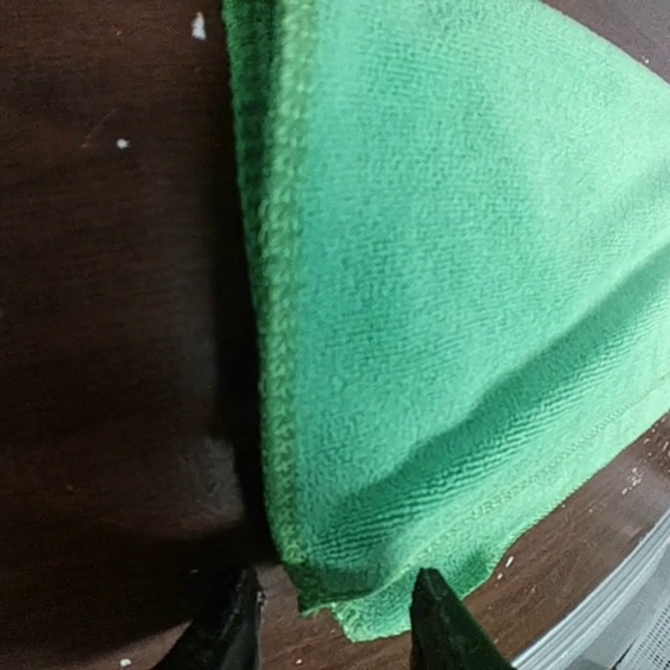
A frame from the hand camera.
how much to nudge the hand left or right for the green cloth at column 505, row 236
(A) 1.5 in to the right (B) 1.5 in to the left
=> (A) 1.5 in to the right
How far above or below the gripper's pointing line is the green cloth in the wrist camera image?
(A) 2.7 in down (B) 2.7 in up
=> (B) 2.7 in up
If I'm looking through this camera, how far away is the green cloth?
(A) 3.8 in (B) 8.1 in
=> (A) 3.8 in
